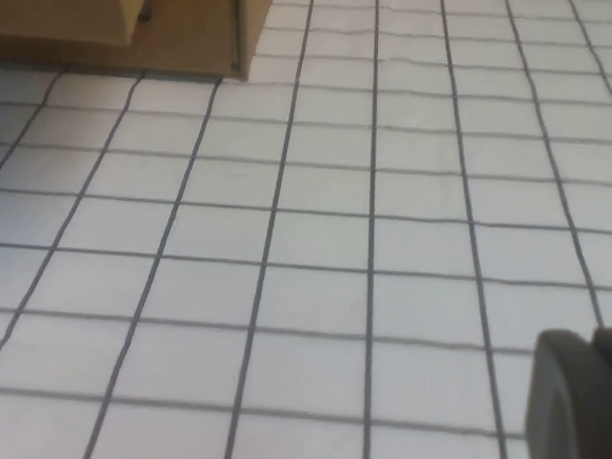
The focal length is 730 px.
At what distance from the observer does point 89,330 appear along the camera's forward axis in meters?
0.295

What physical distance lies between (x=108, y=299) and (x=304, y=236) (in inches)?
3.65

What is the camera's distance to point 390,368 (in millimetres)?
281

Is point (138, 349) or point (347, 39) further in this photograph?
point (347, 39)

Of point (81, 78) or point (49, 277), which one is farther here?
point (81, 78)

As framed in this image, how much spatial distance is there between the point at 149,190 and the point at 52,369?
0.116 m

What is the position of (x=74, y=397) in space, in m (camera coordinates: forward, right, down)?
(0.270, -0.085, 0.062)

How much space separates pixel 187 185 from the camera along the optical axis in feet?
1.218

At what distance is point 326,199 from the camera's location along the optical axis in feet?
1.194

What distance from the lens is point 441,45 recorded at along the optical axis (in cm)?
49.7

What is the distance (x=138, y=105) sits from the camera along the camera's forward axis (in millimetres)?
430

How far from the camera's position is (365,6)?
54.2cm

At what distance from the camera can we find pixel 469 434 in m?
0.258

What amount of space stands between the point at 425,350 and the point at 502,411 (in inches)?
1.46

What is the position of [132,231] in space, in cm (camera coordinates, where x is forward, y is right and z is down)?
(34.2, -8.1, 0.1)

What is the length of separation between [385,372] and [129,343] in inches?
4.00

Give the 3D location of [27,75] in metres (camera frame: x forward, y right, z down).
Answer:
(0.446, -0.168, -0.093)

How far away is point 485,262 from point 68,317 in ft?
0.596

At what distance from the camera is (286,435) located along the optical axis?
10.13 inches

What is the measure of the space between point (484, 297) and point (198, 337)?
121 mm

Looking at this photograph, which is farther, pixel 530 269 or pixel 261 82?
pixel 261 82
